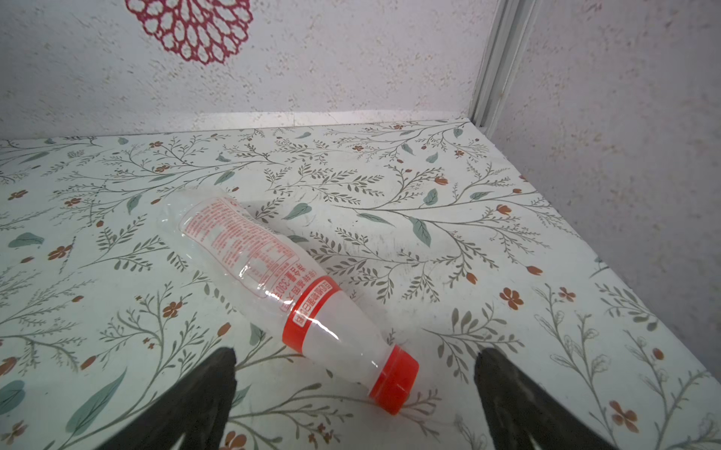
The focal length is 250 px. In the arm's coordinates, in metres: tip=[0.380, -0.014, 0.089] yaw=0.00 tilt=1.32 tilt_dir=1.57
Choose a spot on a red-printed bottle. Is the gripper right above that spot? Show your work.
Red-printed bottle: pixel (269, 277)
Where the gripper would land: (361, 424)
Error right in the picture ≈ -0.056 m
Error up in the picture ≈ 0.056 m
Picture right, in the arm's axes = (cos(yaw), sin(yaw)) = (cos(0.00), sin(0.00)) = (1.000, 0.000)
Picture up, in the arm's axes = (-sin(yaw), cos(yaw)) = (0.000, 1.000)
Move = error right × picture right + error up × picture up = -0.056 × (1.000, 0.000) + 0.056 × (0.000, 1.000) = (-0.056, 0.056) m
Goal = tip + move = (0.380, -0.014) + (-0.056, 0.056) = (0.324, 0.042) m
Length of the move = √((-0.056)² + 0.056²) = 0.079 m
Lined up (within 0.02 m)? 0.079 ≥ 0.02, so no
